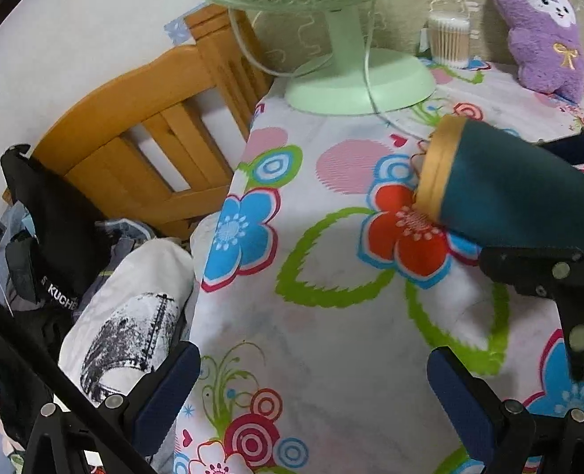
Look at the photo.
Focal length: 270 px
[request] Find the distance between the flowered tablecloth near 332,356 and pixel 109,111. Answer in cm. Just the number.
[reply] 51.3
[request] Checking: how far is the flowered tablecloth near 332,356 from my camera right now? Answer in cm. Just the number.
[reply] 12.2
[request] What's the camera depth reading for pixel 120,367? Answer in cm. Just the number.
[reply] 24.7
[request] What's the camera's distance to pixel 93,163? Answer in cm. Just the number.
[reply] 47.0
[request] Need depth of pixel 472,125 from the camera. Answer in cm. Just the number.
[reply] 10.9
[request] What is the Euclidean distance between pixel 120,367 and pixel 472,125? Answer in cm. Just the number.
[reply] 38.6
